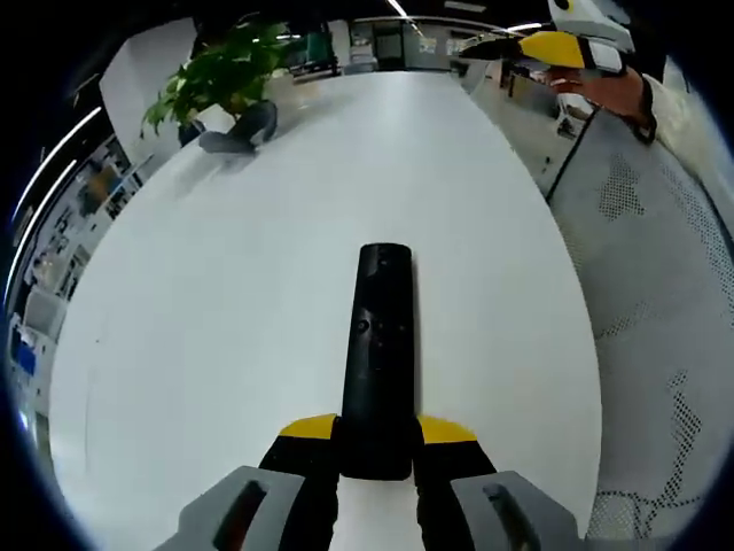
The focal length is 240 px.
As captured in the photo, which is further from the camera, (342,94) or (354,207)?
(342,94)

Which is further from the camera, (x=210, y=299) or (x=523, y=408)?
(x=210, y=299)

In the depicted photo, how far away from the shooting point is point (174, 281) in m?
0.20

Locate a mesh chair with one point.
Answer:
(678, 343)

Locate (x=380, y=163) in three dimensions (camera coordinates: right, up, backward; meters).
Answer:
(0.001, 0.160, -0.266)

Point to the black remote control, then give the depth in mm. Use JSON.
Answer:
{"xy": [376, 356], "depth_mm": 120}

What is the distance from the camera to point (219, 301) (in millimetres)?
180

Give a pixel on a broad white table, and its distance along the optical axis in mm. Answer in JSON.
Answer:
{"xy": [229, 287], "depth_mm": 187}

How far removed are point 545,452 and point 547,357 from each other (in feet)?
0.22

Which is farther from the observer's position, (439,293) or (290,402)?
(439,293)

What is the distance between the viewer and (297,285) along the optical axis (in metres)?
0.18

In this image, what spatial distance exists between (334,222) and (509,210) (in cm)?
17.4

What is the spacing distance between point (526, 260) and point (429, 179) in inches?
5.34

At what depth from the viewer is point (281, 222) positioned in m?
0.22

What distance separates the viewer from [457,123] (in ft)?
1.12

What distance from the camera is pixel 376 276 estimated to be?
14.5 centimetres

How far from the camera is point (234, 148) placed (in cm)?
30.0

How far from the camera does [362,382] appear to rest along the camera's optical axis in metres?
0.11

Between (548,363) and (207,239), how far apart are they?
0.35 meters

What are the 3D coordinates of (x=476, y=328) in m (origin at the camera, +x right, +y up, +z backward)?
(0.065, -0.023, -0.151)
